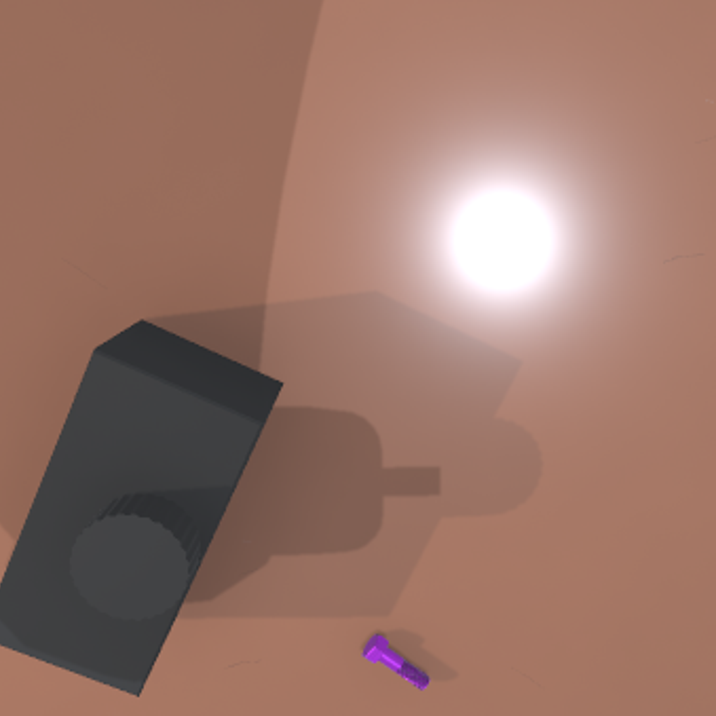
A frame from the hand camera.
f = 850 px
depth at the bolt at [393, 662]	12 inches
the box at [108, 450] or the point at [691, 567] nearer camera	the box at [108, 450]
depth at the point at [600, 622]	12 inches
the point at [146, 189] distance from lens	11 inches
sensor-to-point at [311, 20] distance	11 inches
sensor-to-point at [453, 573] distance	12 inches
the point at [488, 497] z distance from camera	12 inches
